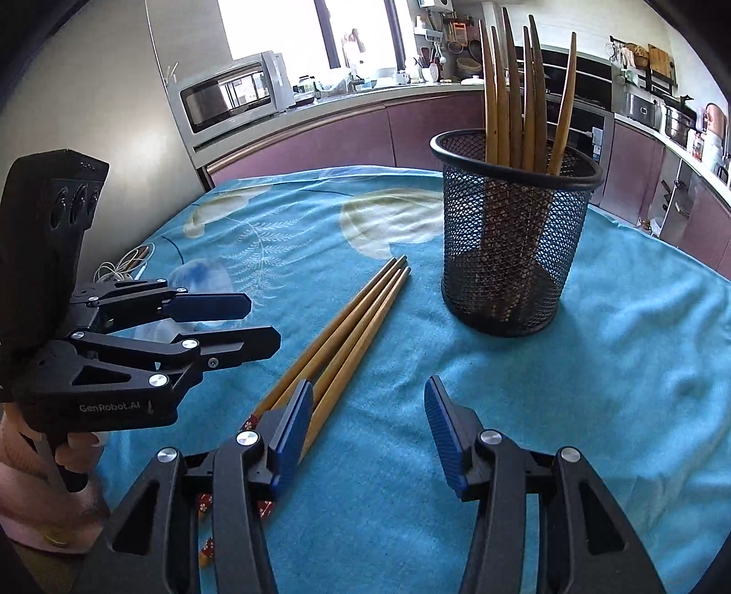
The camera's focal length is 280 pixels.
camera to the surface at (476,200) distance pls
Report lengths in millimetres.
107
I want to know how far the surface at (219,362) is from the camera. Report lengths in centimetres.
11.5
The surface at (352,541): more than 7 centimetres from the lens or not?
yes
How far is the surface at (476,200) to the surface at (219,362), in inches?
5.3
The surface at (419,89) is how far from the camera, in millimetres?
936
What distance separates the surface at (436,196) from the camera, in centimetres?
27.1
